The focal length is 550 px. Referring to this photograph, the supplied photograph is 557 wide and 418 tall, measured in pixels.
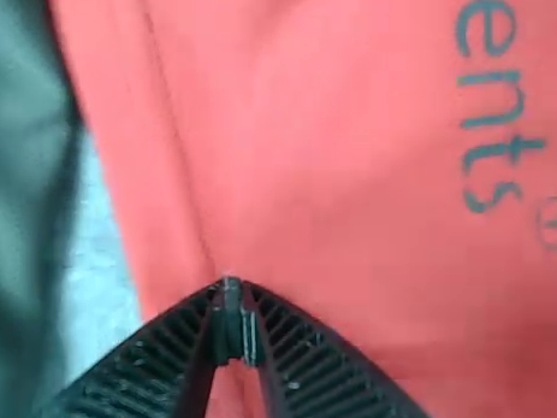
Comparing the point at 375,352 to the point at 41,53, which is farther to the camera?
the point at 375,352

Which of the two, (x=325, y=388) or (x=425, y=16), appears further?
(x=425, y=16)

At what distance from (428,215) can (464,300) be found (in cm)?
2.2

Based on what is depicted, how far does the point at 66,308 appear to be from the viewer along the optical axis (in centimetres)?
13.5

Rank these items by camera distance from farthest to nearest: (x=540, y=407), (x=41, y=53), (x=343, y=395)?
(x=540, y=407) → (x=41, y=53) → (x=343, y=395)

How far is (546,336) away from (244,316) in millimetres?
72

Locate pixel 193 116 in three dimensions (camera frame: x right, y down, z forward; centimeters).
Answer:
(-1.9, -2.0, 11.9)

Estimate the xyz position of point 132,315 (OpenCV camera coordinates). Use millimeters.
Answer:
(-36, 26, 135)

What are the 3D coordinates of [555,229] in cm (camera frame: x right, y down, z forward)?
(6.1, 0.4, 12.3)

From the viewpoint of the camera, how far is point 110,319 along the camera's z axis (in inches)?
5.34

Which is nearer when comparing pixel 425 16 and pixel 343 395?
pixel 343 395

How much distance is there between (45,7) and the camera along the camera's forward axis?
107mm

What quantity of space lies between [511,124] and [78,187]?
0.320 feet

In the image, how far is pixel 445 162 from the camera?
0.393ft

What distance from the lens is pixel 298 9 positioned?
11.1 centimetres

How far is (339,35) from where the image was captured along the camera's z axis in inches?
4.44

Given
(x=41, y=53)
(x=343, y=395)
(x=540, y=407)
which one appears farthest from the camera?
(x=540, y=407)

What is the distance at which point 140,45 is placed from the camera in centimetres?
11.2

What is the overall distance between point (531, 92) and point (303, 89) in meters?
0.05

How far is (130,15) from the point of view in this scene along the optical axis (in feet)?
0.36

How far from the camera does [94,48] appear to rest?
0.11 m
